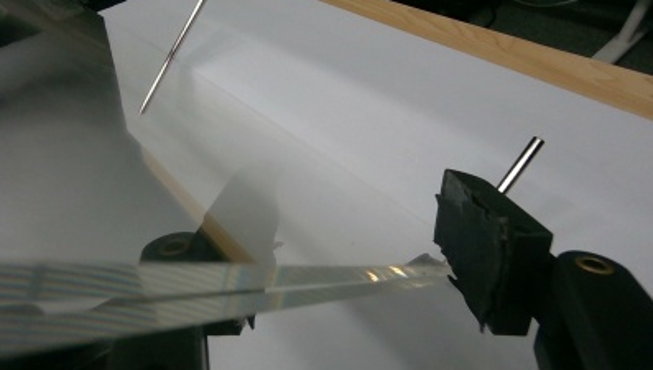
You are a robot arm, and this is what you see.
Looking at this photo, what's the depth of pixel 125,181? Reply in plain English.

Pixel 125,181 is at a depth of 25.2 centimetres.

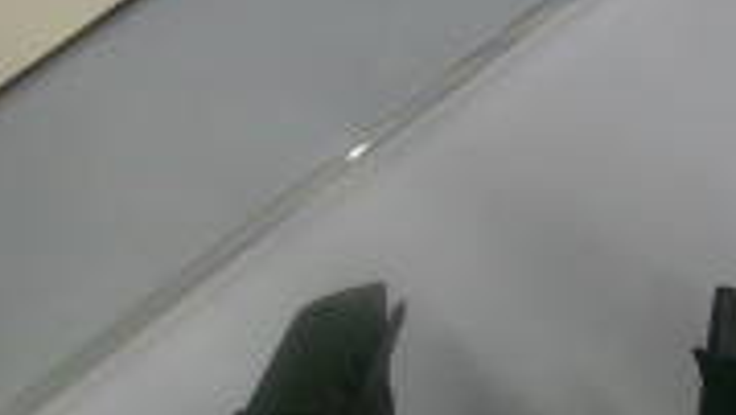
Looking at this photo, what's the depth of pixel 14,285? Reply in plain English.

Pixel 14,285 is at a depth of 14.7 centimetres.

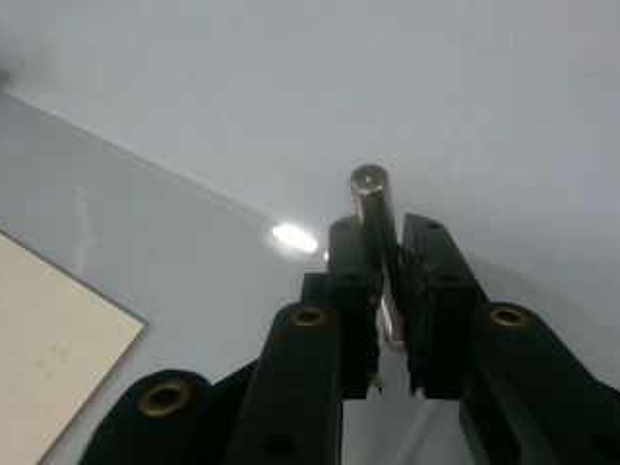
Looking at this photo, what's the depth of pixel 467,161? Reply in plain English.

Pixel 467,161 is at a depth of 15.0 centimetres.

